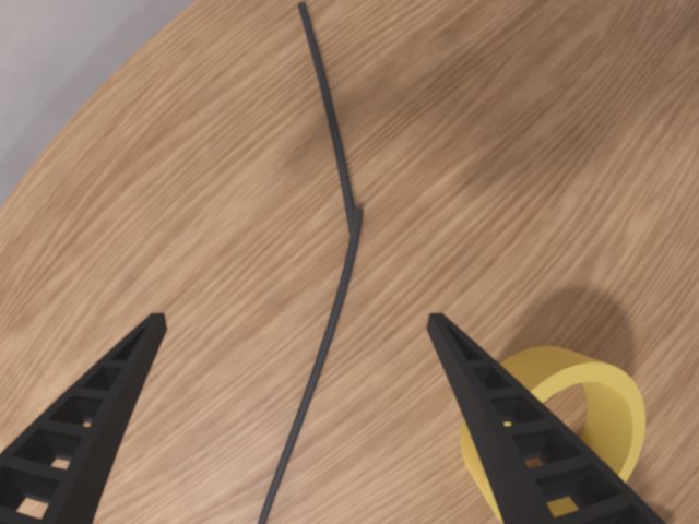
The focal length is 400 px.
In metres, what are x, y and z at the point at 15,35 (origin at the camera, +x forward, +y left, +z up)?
(0.172, 0.217, 0.154)

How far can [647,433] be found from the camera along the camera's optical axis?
0.208 meters

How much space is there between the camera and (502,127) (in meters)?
0.213

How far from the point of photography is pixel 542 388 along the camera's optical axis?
0.161m

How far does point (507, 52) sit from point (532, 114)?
42mm

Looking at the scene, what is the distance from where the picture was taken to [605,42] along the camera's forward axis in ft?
0.707

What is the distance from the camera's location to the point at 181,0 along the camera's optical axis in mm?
272

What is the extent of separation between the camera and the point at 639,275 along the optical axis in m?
0.211

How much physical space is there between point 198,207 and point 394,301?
118mm

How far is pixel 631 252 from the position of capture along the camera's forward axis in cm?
21.2

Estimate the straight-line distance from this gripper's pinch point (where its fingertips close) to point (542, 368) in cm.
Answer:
12.4

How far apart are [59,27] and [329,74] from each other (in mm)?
201

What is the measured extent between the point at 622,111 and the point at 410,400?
0.228 meters

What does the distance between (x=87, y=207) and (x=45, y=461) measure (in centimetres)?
18.9

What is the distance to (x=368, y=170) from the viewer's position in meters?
0.211

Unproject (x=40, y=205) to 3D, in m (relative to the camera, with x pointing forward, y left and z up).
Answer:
(0.210, 0.202, 0.038)

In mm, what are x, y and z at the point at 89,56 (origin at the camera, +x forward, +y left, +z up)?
(243, 202, 166)

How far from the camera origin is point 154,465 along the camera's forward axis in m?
0.206

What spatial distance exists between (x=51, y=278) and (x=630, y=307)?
1.203ft
